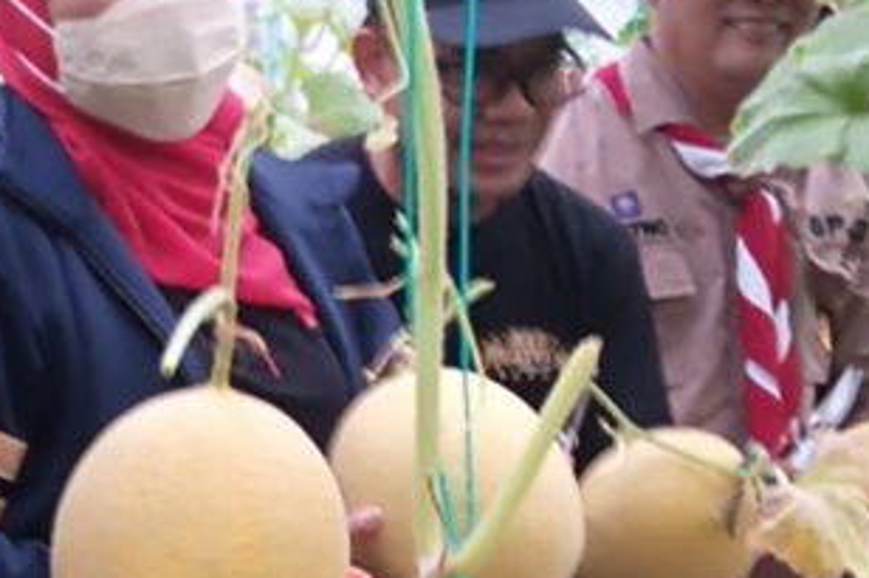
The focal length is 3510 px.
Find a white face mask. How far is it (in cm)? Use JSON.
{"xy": [148, 54], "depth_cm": 245.8}
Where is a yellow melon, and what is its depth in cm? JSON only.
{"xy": [201, 556], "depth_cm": 210.0}
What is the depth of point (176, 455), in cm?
210.6
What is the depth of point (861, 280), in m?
3.46
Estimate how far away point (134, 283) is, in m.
2.42
